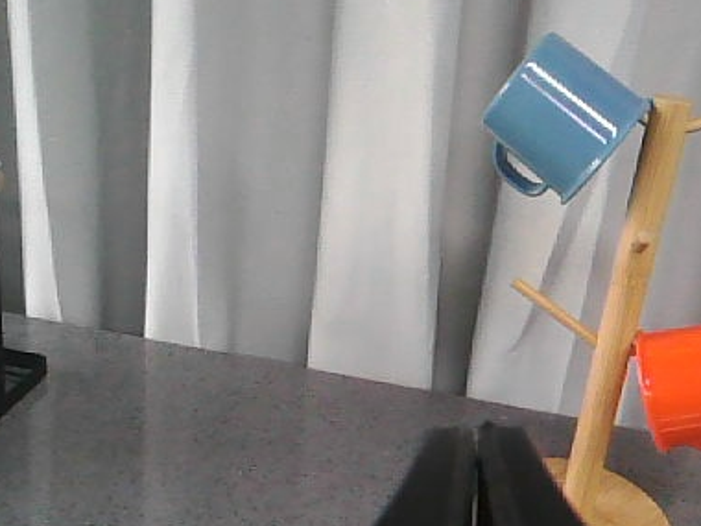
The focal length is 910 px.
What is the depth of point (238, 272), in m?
0.742
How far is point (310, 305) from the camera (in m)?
0.748
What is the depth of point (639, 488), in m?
0.634
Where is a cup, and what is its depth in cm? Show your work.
Location: (561, 115)
Edges: (506, 81), (602, 161)
Size in the image = √((602 − 506)² + (161 − 81)²) = 125 px
True size ≈ 6.7 cm
Distance = focal length × true size / size in the image = 910 × 6.7 / 125 = 48.8 cm
